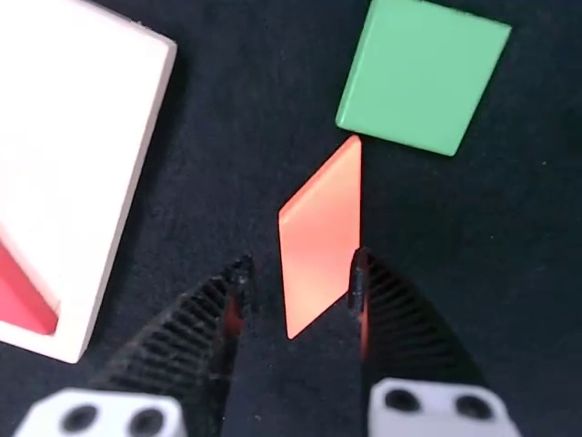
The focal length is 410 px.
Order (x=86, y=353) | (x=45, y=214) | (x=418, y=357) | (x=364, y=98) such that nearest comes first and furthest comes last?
1. (x=418, y=357)
2. (x=364, y=98)
3. (x=45, y=214)
4. (x=86, y=353)

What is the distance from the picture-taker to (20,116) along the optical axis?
0.124m

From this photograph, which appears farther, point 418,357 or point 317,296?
point 317,296

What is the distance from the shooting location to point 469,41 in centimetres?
10.9

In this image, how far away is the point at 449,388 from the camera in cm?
7.8

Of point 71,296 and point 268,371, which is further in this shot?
point 268,371

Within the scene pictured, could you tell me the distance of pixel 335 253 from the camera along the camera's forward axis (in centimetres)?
13.8

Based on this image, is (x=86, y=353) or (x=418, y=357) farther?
(x=86, y=353)

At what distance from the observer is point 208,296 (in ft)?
0.353

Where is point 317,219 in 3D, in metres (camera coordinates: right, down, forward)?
(0.010, 0.002, 0.133)

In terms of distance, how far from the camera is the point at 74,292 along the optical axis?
0.143 m

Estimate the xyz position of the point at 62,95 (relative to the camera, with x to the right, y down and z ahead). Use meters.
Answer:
(-0.066, -0.034, 0.122)

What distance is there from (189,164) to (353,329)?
0.285 feet

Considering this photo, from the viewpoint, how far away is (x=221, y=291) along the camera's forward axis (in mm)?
110

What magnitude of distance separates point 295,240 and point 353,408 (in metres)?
0.088

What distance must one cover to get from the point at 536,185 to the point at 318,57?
0.270 feet

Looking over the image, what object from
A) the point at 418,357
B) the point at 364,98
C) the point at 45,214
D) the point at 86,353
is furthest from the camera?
the point at 86,353

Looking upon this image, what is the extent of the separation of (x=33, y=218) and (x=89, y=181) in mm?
25

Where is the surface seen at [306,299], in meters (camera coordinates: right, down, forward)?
(0.007, 0.031, 0.146)

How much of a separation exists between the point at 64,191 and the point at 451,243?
13.0 cm

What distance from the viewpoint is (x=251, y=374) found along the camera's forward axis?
168mm

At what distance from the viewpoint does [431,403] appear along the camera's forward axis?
75 millimetres

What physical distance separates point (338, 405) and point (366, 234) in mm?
81
